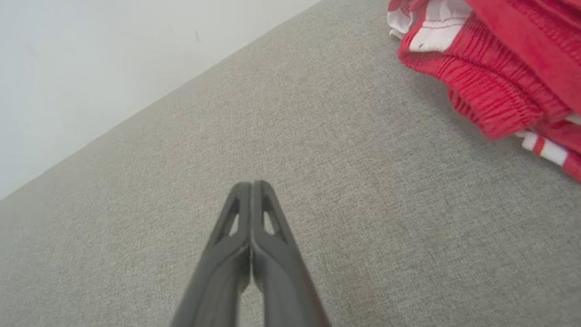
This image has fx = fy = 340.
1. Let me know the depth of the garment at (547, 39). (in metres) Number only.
0.147
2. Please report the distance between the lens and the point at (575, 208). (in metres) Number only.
0.154
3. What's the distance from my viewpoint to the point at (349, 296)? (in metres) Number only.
0.166
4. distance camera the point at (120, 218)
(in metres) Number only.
0.298
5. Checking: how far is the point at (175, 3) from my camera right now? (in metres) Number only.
0.565
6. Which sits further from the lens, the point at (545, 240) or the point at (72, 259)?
point at (72, 259)
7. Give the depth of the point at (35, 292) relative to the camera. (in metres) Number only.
0.278
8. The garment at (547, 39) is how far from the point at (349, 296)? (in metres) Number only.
0.140
